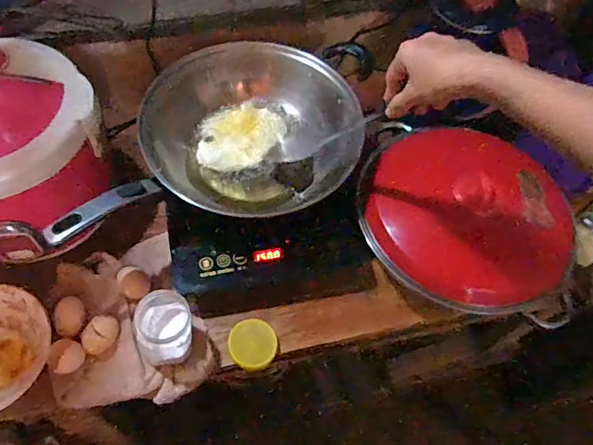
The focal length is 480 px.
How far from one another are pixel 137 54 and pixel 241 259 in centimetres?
42.4

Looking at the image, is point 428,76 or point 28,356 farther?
point 28,356

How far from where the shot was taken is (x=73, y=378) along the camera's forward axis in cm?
63.3

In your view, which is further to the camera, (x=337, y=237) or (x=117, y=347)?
(x=337, y=237)

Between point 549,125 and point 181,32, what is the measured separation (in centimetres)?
68.6

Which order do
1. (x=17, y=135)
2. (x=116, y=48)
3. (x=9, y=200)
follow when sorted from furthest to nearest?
(x=116, y=48) → (x=17, y=135) → (x=9, y=200)

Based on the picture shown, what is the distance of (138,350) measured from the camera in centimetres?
64.9

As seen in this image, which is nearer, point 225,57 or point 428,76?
point 428,76

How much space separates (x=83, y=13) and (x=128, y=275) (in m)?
0.495

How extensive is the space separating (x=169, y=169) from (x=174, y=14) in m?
0.348

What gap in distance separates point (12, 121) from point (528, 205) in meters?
0.765

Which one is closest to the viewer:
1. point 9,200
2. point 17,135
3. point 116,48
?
point 9,200

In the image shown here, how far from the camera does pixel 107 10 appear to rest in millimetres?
855

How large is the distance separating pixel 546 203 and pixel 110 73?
731mm

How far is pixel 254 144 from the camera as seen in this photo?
0.774 metres

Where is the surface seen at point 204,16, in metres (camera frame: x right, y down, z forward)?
(-0.169, -0.378, 0.863)

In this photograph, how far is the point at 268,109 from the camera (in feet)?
2.655

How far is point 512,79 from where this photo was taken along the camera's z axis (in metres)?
0.395

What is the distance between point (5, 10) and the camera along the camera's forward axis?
0.747 m

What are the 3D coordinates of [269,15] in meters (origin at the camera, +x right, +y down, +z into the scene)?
(-0.050, -0.380, 0.876)

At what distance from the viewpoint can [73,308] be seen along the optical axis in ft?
2.194

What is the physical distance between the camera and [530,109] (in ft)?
1.274

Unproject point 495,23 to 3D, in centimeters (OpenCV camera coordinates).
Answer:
(31.0, -31.2, 77.4)
